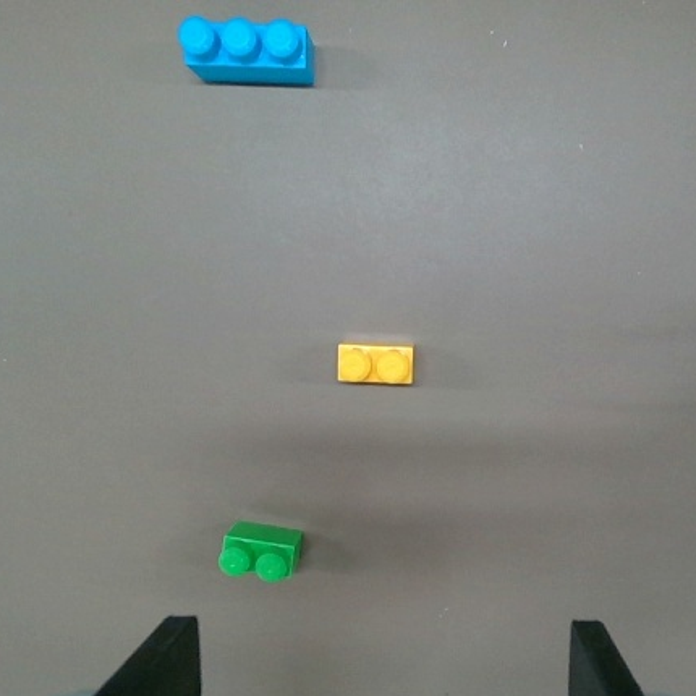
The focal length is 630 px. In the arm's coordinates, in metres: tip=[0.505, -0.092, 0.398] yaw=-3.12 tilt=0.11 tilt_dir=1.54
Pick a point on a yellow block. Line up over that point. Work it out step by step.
Yellow block: at (387, 364)
Where the gripper would land: (418, 377)
Offset right in the picture: about -0.025 m
Offset up in the picture: about 0.016 m
Picture right, in the arm's axes = (cos(yaw), sin(yaw)) = (cos(-3.12), sin(-3.12)) = (-1.000, -0.022)
Picture up, in the arm's axes = (-sin(yaw), cos(yaw)) = (0.022, -1.000)
Move = offset right * picture right + offset up * picture up = -0.025 * (-1.000, -0.022) + 0.016 * (0.022, -1.000) = (0.025, -0.015) m
Goal = tip + move = (0.505, -0.092) + (0.025, -0.015) = (0.530, -0.107) m
Distance to move = sqrt(0.025^2 + (-0.015)^2) = 0.029 m
Lined up before the move (within 0.02 m)? 0.029 >= 0.02, so no
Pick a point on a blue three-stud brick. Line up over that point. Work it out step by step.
Blue three-stud brick: at (237, 49)
Where the gripper would land: (418, 377)
Offset right in the picture: about -0.126 m
Offset up in the picture: about 0.253 m
Picture right, in the arm's axes = (cos(yaw), sin(yaw)) = (cos(-3.12), sin(-3.12)) = (-1.000, -0.022)
Picture up, in the arm's axes = (-sin(yaw), cos(yaw)) = (0.022, -1.000)
Move = offset right * picture right + offset up * picture up = -0.126 * (-1.000, -0.022) + 0.253 * (0.022, -1.000) = (0.132, -0.250) m
Goal = tip + move = (0.505, -0.092) + (0.132, -0.250) = (0.637, -0.342) m
Distance to move = sqrt(0.132^2 + (-0.250)^2) = 0.283 m
Lined up before the move (within 0.02 m)? 0.283 >= 0.02, so no
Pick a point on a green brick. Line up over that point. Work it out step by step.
Green brick: at (258, 549)
Where the gripper would land: (418, 377)
Offset right in the picture: about -0.140 m
Offset up in the picture: about -0.141 m
Picture right, in the arm's axes = (cos(yaw), sin(yaw)) = (cos(-3.12), sin(-3.12)) = (-1.000, -0.022)
Picture up, in the arm's axes = (-sin(yaw), cos(yaw)) = (0.022, -1.000)
Move = offset right * picture right + offset up * picture up = -0.140 * (-1.000, -0.022) + (-0.141) * (0.022, -1.000) = (0.137, 0.144) m
Goal = tip + move = (0.505, -0.092) + (0.137, 0.144) = (0.642, 0.052) m
Distance to move = sqrt(0.137^2 + 0.144^2) = 0.199 m
Lined up before the move (within 0.02 m)? 0.199 >= 0.02, so no
